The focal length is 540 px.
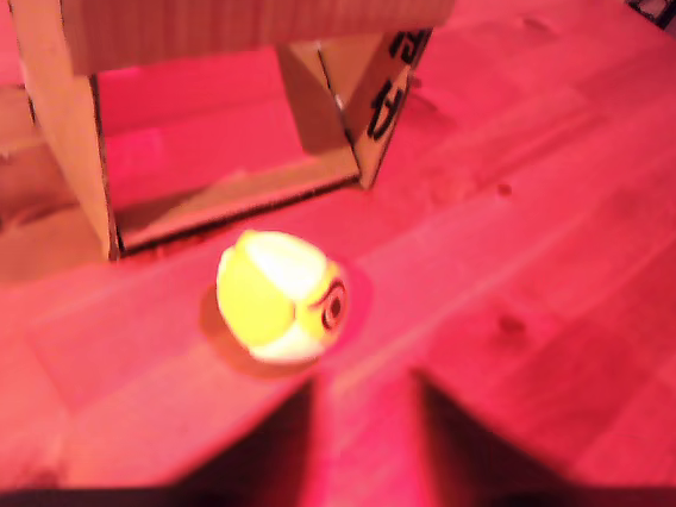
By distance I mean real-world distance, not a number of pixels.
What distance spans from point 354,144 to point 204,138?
0.086m

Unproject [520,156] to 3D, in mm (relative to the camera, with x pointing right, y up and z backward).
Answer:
(125, 66, -368)

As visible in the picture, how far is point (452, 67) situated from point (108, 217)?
0.293m

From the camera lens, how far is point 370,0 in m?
0.204

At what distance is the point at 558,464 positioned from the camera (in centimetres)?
24.0

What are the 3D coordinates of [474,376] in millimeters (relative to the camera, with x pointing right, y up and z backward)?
(66, -59, -257)

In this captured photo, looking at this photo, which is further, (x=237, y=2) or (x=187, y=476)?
(x=187, y=476)

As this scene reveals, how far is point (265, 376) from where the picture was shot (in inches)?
9.19

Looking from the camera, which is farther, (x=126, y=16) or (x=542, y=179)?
(x=542, y=179)

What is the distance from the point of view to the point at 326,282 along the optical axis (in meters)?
0.215

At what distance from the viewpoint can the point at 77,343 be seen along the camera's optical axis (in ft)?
0.734

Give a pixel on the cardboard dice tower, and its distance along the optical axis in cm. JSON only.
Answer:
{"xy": [233, 107], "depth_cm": 27.3}

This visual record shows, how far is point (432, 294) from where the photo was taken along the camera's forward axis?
28.1 cm

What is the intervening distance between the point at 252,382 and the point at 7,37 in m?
0.256

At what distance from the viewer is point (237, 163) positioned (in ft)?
0.886

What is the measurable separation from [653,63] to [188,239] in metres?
0.462

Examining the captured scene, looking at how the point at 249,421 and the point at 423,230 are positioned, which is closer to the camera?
the point at 249,421

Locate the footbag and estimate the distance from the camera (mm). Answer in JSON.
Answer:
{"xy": [279, 295], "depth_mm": 208}

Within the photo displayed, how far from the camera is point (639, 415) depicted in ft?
0.870
